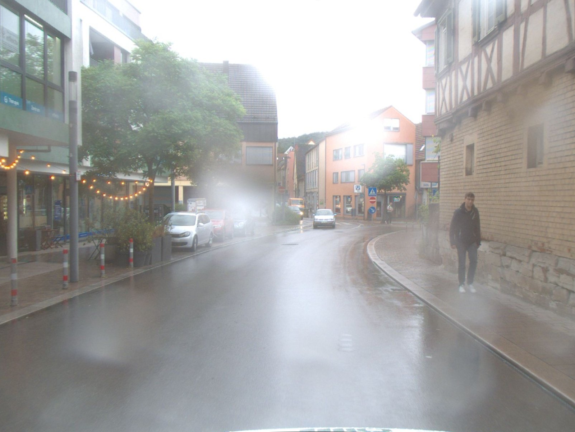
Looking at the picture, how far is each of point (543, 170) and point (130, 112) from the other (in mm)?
12924

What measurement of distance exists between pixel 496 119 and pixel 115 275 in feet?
31.4

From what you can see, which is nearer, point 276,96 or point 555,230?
point 555,230

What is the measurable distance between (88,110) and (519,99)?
12.8 metres

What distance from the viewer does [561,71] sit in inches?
332

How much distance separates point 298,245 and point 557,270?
17.3 meters

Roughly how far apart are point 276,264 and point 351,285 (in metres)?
4.95

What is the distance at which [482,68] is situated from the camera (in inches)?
462

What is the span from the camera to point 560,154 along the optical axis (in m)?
8.49

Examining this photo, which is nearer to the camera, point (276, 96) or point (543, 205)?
point (543, 205)

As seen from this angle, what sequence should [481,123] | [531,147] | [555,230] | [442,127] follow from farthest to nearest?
1. [442,127]
2. [481,123]
3. [531,147]
4. [555,230]

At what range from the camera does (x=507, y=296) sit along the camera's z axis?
9950mm

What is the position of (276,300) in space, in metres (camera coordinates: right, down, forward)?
(-0.19, 1.39, 10.08)

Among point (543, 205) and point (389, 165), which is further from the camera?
point (389, 165)

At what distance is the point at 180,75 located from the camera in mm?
17877

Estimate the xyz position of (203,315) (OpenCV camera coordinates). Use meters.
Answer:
(-1.25, 1.41, 8.70)

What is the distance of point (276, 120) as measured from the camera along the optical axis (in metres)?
51.9

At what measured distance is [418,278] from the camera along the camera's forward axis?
13022 mm

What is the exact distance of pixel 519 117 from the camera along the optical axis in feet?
33.0

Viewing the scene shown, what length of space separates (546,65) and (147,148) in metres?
11.9

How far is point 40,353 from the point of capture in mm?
11798

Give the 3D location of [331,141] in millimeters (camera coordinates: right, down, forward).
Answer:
(5809, -9431, 77075)

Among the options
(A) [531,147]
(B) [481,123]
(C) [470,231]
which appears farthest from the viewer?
(B) [481,123]
